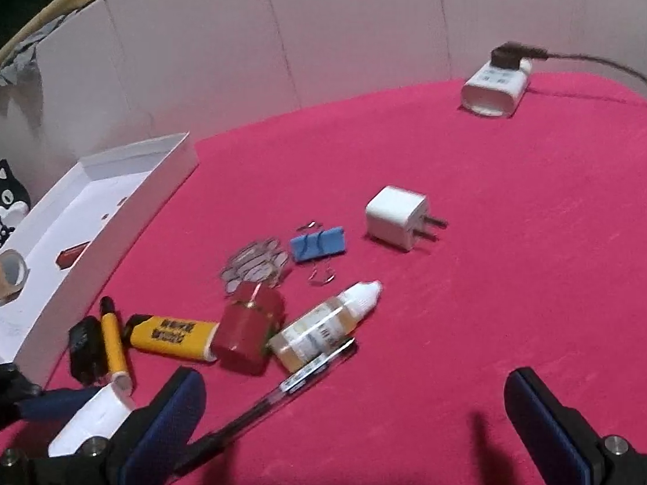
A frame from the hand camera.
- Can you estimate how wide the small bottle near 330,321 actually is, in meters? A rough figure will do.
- 0.02 m, roughly.
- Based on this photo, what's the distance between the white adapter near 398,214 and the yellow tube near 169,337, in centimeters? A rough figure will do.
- Roughly 15 cm in a straight line.
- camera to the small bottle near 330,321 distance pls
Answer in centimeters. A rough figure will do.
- About 17 cm.
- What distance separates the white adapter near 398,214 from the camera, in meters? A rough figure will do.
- It's 0.20 m away.
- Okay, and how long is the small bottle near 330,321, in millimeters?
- 61 mm.
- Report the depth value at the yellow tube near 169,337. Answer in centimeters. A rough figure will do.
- It's about 19 cm away.
